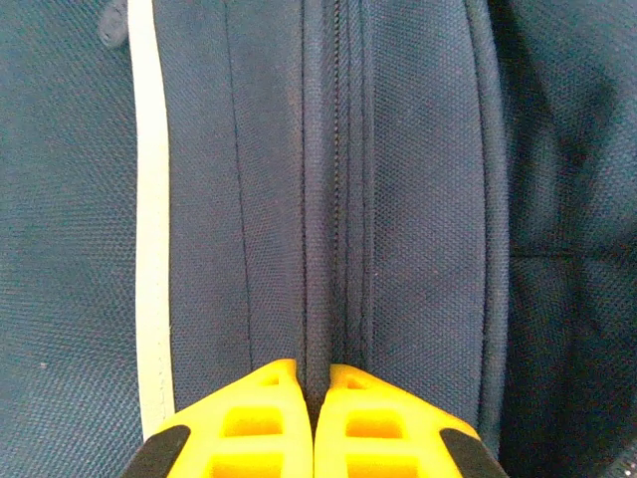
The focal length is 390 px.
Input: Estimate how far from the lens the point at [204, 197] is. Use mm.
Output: The point at [204, 197] sits about 126 millimeters away.
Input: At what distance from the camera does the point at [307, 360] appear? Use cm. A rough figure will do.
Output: The point at [307, 360] sits about 8 centimeters away.
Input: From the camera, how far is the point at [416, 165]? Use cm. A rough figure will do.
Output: About 10 centimeters from the camera.
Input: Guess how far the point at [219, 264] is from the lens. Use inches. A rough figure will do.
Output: Roughly 5 inches.
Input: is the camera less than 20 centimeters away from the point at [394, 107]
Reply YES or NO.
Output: YES
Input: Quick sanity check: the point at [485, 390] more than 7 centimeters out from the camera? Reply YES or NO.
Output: YES
